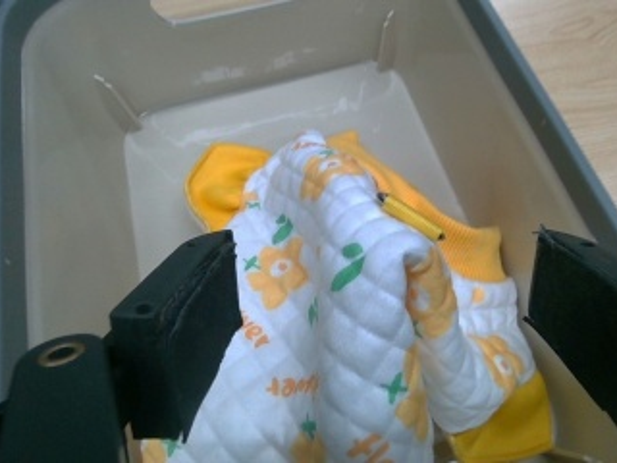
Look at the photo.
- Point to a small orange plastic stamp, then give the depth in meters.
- This image doesn't seem to have a small orange plastic stamp in it.
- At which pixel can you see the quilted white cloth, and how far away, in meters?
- 348,319, 0.11 m
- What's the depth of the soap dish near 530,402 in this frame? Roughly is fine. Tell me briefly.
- I can't tell, because I don't see any soap dish.
